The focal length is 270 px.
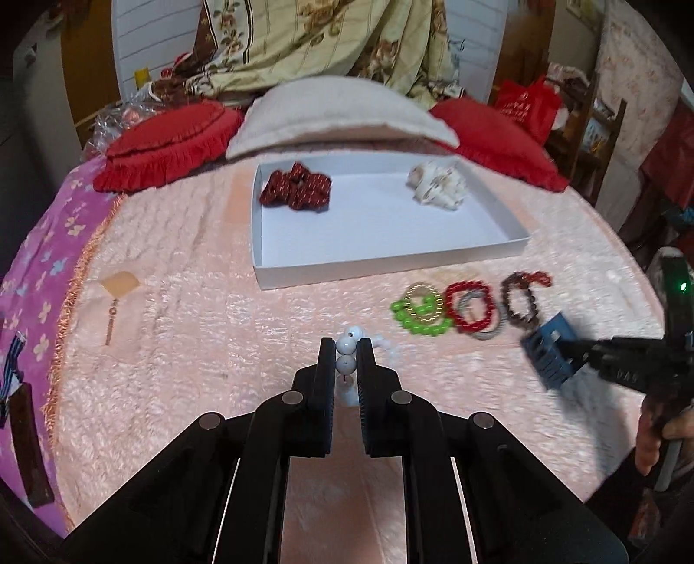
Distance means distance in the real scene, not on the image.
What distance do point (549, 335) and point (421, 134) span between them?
387 millimetres

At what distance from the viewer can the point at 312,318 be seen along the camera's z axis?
23.2 centimetres

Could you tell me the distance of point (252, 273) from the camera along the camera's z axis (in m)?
0.26

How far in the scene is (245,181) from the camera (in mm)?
363

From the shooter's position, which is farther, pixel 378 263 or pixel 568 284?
pixel 568 284

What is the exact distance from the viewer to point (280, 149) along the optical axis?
434 mm

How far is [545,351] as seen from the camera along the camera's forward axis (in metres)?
0.19

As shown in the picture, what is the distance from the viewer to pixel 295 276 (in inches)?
9.45

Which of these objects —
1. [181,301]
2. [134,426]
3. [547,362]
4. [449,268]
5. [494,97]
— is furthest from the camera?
[494,97]

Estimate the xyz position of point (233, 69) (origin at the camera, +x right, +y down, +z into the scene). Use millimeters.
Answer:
(-374, -727, 627)

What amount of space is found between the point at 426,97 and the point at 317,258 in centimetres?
99.2

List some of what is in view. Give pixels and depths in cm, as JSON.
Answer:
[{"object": "white tray", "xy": [391, 265], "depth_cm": 25.7}]

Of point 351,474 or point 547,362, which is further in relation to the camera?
point 547,362

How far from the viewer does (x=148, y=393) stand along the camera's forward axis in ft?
0.56

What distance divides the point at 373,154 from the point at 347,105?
0.12 metres

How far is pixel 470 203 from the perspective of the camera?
36.8cm

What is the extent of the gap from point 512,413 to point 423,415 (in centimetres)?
18.9

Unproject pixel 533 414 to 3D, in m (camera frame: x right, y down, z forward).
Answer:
(0.175, 0.120, 0.178)
